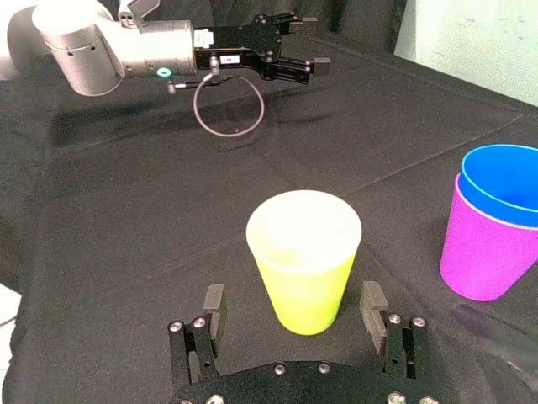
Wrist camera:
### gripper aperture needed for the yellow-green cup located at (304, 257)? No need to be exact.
6 centimetres

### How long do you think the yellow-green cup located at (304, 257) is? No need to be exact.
9 centimetres

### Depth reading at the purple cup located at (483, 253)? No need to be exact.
20 centimetres

